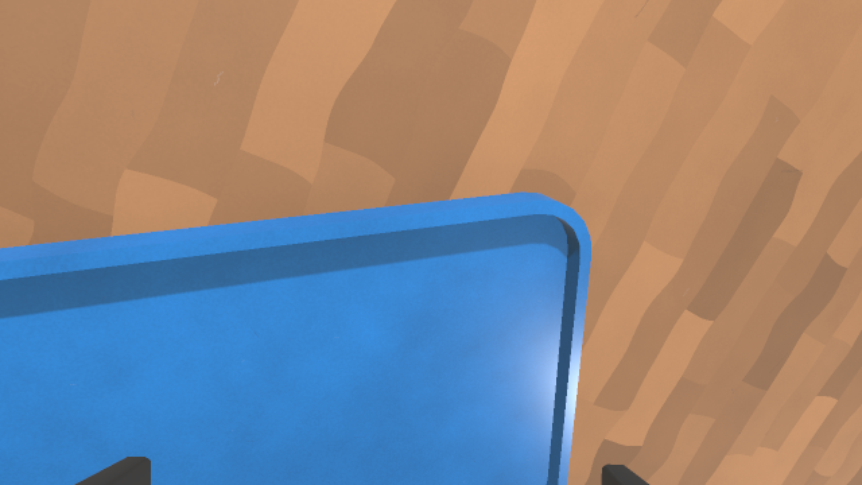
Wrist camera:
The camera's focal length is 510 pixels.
From the fingertips, how would one move along the gripper's axes to arrive at the tray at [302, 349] in cm?
2.8 centimetres left, 1.4 centimetres up and 5.0 centimetres forward
Is the surface at [838, 213] located at the right of the gripper, in this picture?
yes
Tell me which way, left or right, the TCP should go for the surface at [847, 321].
right
The surface at [38, 169] right of the gripper?
no
If I want the jaws centered on the surface at [838, 213] vertically in the wrist view, how far up or down do I go in cm?
5.6 centimetres up
How deep is the surface at [38, 169] relative to the fingertips, in the gripper's pointing direction in cm?
1.8 centimetres
